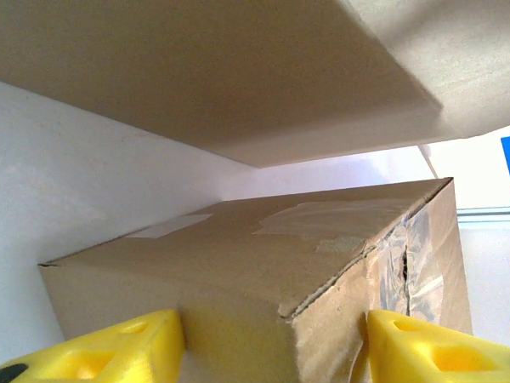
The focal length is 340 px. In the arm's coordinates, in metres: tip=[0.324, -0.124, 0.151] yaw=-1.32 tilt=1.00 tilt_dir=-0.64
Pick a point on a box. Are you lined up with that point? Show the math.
Box: at (273, 280)
Where the gripper would land, going straight down: (270, 328)
Offset right in the image ~ -0.009 m
Offset up in the image ~ 0.015 m
Image right, in the arm's axes = (cos(yaw), sin(yaw)) = (cos(-1.32), sin(-1.32)) = (0.248, -0.969)
Image up, in the arm's axes = (-sin(yaw), cos(yaw)) = (0.969, 0.248)
Move = offset right * image right + offset up * image up = -0.009 * (0.248, -0.969) + 0.015 * (0.969, 0.248) = (0.012, 0.012) m
Target = tip + move = (0.324, -0.124) + (0.012, 0.012) = (0.336, -0.112) m
Length of the move = sqrt(0.012**2 + 0.012**2) = 0.017 m
Lined up (within 0.02 m)? 0.017 < 0.02, so yes
